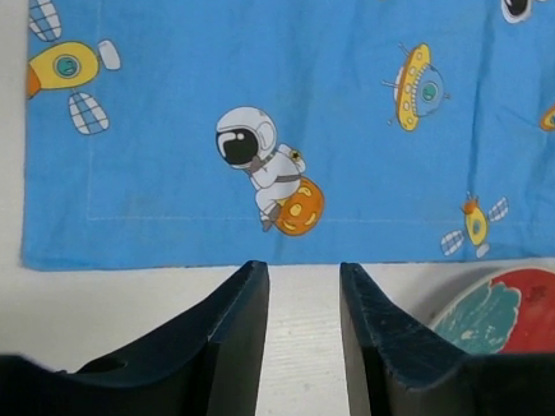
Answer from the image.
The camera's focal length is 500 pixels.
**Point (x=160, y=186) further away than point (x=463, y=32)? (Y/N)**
N

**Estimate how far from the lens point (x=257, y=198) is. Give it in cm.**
29.6 centimeters

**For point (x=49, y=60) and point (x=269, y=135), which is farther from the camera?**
point (x=269, y=135)

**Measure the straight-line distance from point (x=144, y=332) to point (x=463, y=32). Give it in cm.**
28.0 centimeters

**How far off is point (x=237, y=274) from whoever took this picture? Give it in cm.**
13.2 centimeters

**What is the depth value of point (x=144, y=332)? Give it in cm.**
28.2 centimeters

